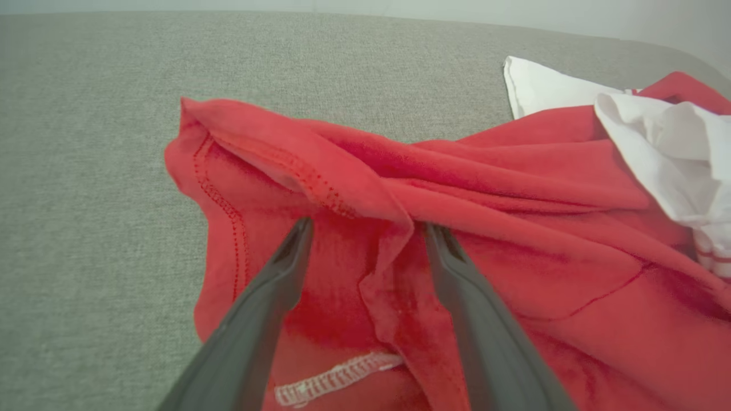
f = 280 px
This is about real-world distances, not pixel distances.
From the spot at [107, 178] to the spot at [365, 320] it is fifteen centimetres.
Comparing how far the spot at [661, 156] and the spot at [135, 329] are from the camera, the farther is the spot at [661, 156].
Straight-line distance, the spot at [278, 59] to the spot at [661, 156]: twenty-five centimetres.
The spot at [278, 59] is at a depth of twenty centimetres.
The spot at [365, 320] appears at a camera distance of twelve centimetres.
